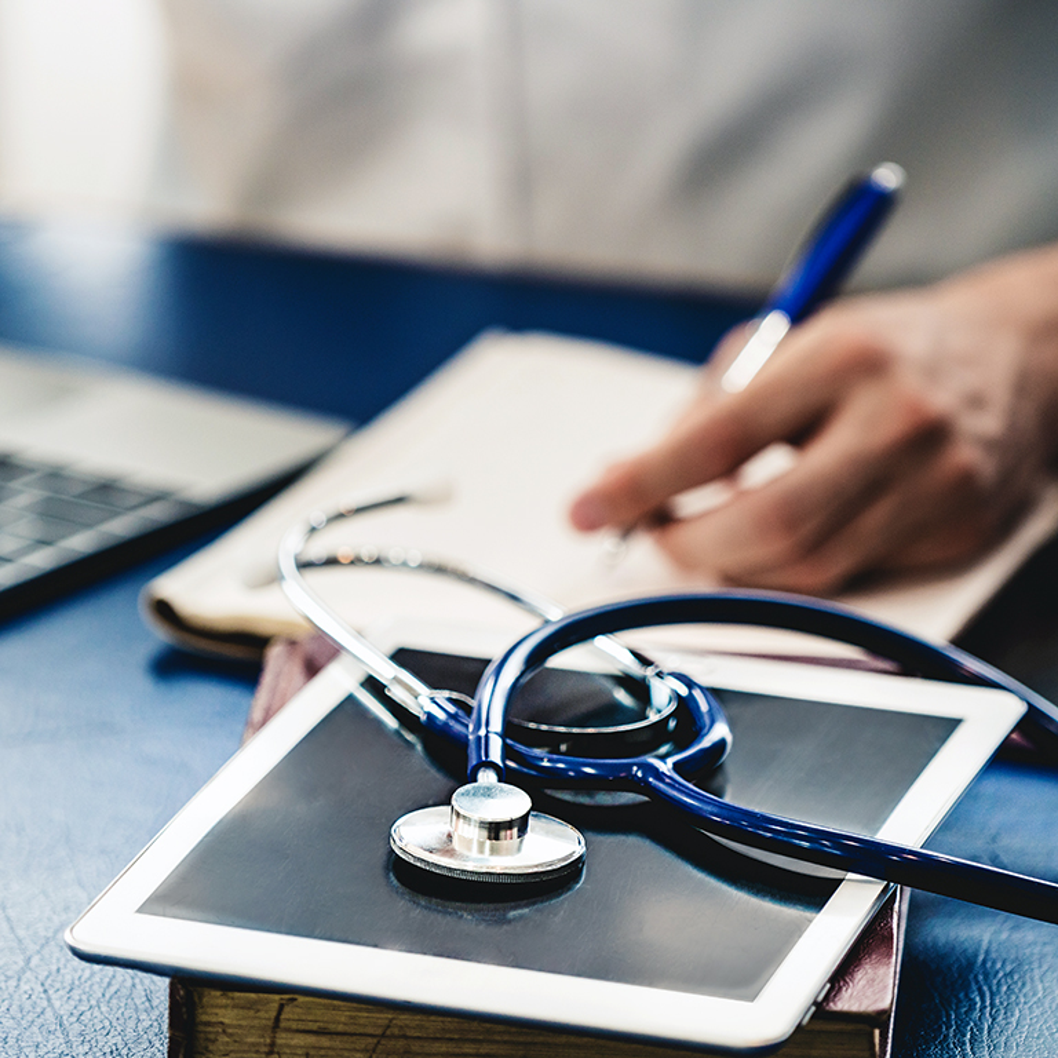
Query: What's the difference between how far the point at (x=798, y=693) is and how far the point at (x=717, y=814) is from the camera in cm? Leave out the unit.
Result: 8.4
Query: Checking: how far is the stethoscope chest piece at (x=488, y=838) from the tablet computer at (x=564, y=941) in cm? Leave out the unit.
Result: 3.1
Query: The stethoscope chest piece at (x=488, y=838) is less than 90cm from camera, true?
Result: yep
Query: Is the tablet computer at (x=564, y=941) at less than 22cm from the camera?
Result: nope
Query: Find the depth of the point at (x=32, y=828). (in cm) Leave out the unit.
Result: 61.5
